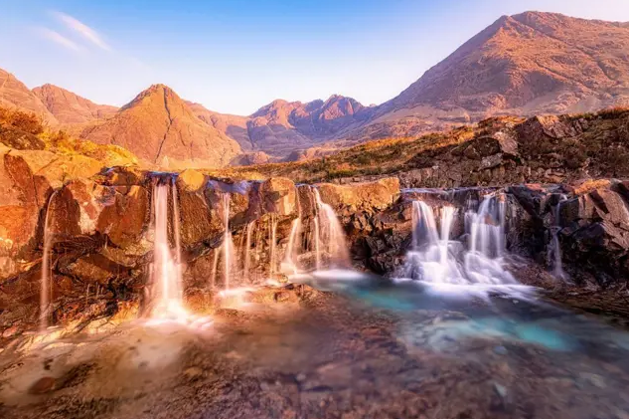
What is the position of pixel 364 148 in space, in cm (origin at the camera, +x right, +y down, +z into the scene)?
(503, -615, 2877)

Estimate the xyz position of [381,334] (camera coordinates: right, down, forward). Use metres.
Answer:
(1.35, 2.56, 5.73)

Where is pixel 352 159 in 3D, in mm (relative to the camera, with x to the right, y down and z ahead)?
(3346, -4410, 25182)

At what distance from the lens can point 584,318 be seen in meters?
6.38

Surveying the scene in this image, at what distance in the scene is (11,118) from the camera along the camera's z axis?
835 cm

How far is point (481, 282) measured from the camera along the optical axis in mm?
9096

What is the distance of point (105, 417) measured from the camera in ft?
11.5

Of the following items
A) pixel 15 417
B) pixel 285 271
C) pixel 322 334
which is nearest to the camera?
pixel 15 417

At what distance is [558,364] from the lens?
478 cm

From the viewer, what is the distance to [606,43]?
73549 mm

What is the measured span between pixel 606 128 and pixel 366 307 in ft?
62.3

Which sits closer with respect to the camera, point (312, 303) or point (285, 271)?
point (312, 303)

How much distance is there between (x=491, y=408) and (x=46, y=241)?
9.22m

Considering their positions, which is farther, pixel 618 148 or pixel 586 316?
pixel 618 148

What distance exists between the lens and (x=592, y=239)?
8201 millimetres

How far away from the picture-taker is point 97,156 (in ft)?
34.1

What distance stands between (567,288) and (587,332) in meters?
2.91

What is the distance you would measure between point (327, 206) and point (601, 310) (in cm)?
771

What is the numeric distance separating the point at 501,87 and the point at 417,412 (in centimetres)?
9500

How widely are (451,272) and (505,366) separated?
5041 mm

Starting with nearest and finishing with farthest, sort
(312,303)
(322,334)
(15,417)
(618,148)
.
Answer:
(15,417), (322,334), (312,303), (618,148)

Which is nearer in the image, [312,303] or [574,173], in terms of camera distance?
[312,303]

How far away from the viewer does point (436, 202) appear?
1102 cm
